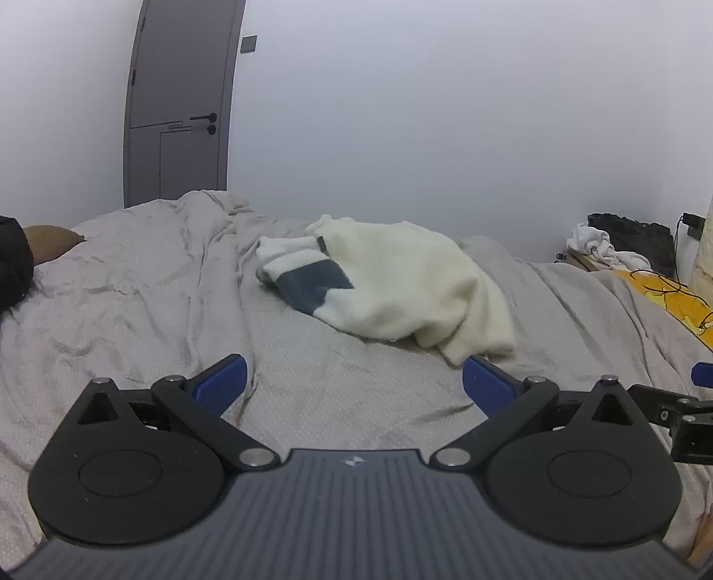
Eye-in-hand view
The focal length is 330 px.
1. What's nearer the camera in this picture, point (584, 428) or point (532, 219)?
point (584, 428)
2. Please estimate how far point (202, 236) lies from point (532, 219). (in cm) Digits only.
123
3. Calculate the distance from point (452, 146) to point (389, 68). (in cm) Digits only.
44
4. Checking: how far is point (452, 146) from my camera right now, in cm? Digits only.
127
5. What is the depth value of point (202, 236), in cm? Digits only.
74
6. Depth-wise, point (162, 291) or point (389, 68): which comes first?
point (162, 291)
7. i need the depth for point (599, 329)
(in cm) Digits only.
54
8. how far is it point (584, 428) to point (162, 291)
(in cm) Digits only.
61
